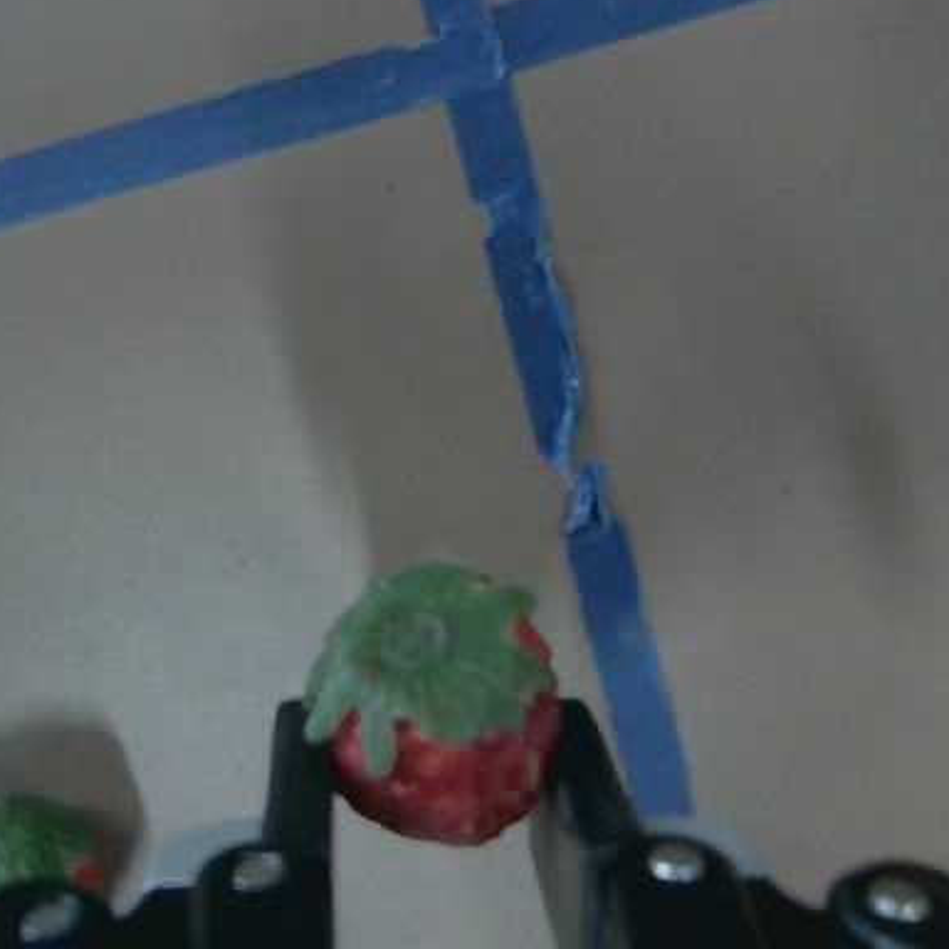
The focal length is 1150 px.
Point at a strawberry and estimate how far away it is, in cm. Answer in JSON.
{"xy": [431, 683], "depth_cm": 13.2}
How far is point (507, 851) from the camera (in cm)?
18.2
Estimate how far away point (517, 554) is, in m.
0.17
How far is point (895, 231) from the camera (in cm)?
16.4
